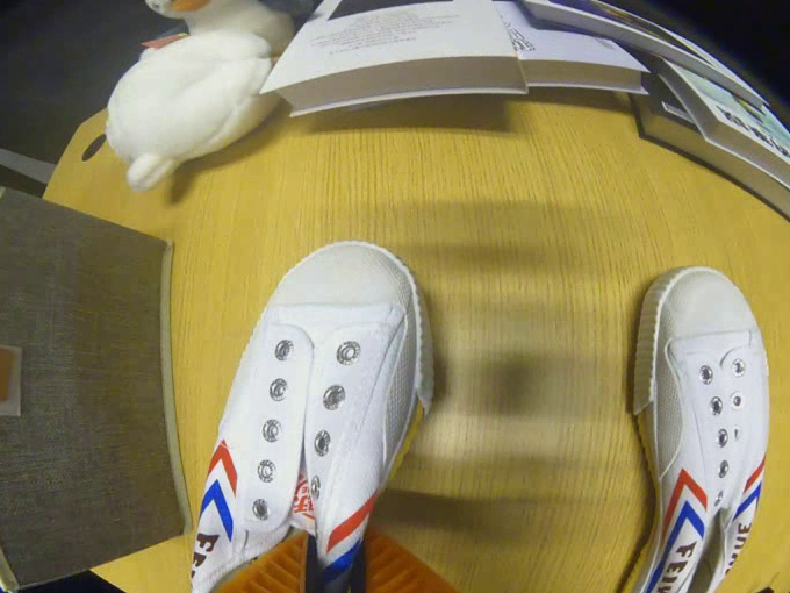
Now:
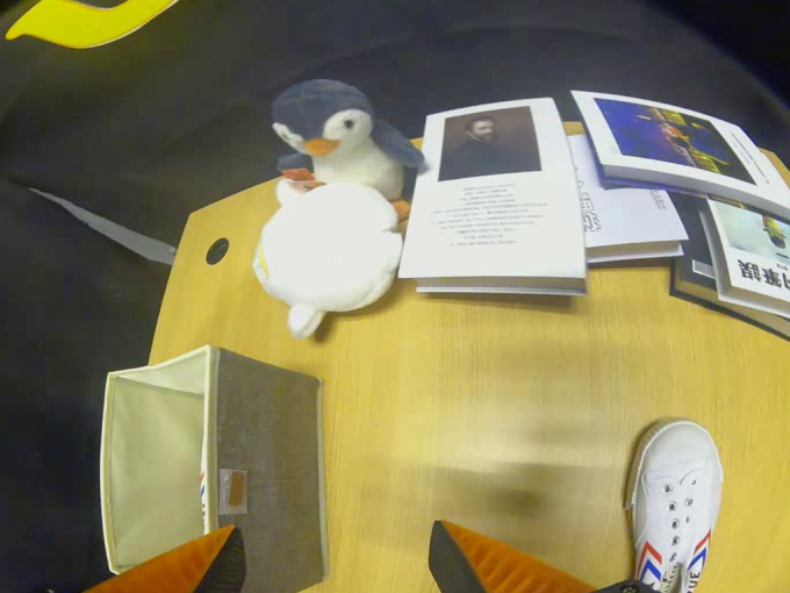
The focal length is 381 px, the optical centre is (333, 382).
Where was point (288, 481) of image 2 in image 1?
moved
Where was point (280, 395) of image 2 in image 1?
moved
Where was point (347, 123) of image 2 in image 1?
moved
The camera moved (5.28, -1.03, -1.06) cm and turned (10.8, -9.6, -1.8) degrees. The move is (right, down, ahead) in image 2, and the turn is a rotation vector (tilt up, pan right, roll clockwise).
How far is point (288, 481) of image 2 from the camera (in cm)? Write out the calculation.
Same point in image 1: it moved, so can't triangulate
Estimated depth: about 9.1 cm
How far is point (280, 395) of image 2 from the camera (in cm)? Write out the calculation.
Same point in image 1: it moved, so can't triangulate
Estimated depth: about 9.2 cm
